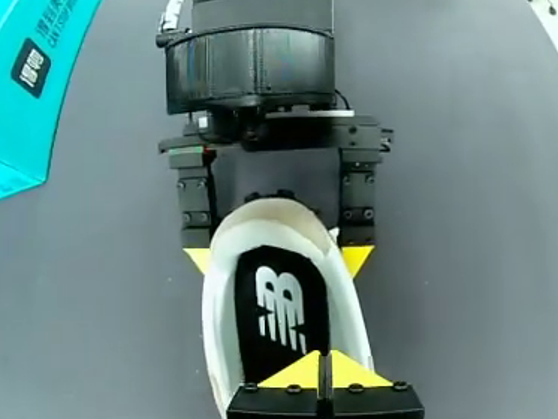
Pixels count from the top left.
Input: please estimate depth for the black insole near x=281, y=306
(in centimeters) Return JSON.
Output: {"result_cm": 19.7}
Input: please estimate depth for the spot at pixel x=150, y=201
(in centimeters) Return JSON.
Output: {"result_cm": 26.2}
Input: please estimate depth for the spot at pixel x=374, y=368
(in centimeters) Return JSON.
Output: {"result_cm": 21.7}
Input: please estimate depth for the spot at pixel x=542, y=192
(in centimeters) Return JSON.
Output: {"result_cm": 23.9}
